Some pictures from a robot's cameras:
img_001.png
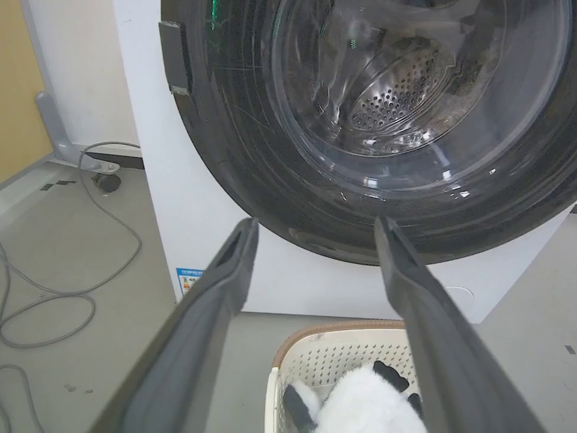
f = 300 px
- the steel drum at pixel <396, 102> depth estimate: 37.7 centimetres.
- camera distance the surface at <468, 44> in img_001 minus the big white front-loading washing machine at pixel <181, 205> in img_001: -11.1 centimetres.
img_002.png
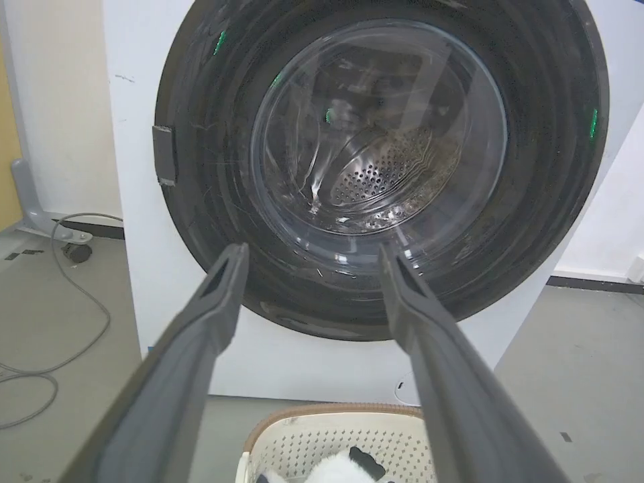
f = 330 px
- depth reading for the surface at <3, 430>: 51.0 centimetres.
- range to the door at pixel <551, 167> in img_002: 37.1 centimetres.
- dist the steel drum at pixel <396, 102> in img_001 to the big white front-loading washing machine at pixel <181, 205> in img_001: 32.8 centimetres.
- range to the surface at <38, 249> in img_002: 91.4 centimetres.
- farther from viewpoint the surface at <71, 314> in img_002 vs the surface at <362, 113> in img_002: The surface at <71, 314> in img_002.
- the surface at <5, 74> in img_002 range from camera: 73.3 centimetres.
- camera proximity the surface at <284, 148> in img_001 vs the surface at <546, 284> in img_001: The surface at <284, 148> in img_001.
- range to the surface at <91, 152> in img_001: 97.9 centimetres.
